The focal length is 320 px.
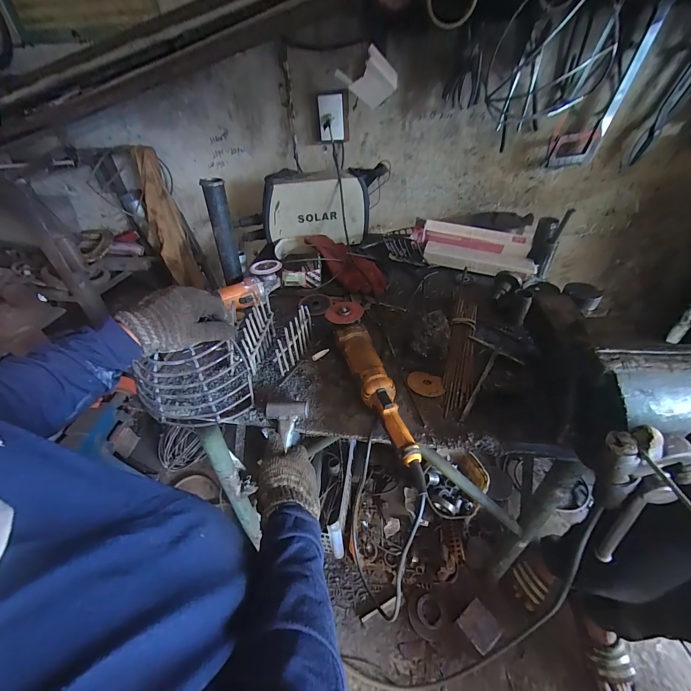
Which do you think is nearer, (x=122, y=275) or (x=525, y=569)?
(x=525, y=569)

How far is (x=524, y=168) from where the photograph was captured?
40.73 inches

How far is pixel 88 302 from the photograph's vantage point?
3.653 ft

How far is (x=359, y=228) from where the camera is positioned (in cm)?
113.1

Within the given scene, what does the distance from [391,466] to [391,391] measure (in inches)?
32.46

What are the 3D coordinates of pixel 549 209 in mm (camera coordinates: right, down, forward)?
(714, -474, 1111)

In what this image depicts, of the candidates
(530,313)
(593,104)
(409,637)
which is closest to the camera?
(530,313)

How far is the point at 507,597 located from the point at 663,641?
449mm

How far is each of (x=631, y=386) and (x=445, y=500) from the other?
85.7 cm

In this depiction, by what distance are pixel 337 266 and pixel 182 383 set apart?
58.3cm

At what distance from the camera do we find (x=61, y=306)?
1137mm

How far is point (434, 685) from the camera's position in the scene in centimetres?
90.0

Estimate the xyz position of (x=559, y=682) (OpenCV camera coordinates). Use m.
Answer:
(0.609, 0.958, 0.904)

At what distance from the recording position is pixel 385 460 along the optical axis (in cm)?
128.4

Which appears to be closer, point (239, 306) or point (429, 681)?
point (239, 306)

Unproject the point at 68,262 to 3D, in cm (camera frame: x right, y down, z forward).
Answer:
(-88.7, -26.6, 101.8)

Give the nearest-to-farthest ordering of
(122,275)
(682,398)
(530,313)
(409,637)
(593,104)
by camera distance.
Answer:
(682,398) → (530,313) → (593,104) → (409,637) → (122,275)

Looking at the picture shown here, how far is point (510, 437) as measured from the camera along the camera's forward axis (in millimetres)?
506

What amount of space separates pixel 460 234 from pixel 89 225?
155.0cm

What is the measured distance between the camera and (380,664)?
95.6 centimetres

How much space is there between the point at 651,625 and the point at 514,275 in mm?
964

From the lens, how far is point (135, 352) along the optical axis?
17.63 inches

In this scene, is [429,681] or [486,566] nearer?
[429,681]
